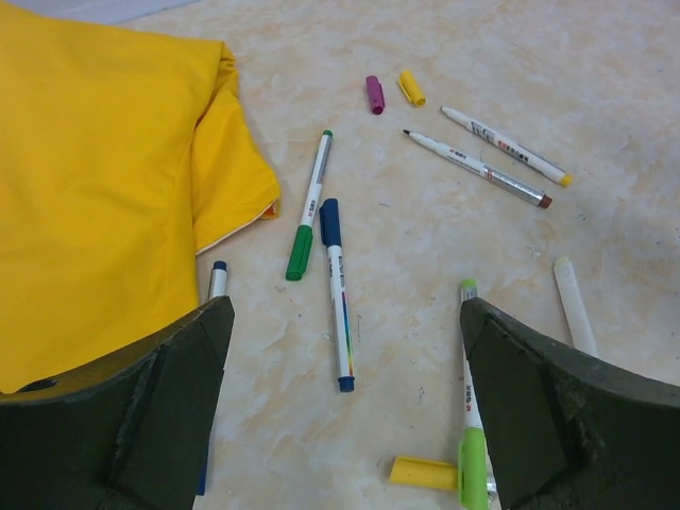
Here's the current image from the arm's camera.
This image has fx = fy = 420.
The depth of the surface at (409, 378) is 0.26m.
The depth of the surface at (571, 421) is 0.08m.
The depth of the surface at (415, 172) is 0.34m.
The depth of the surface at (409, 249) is 0.31m.
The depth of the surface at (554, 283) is 0.30m.
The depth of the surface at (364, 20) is 0.45m.
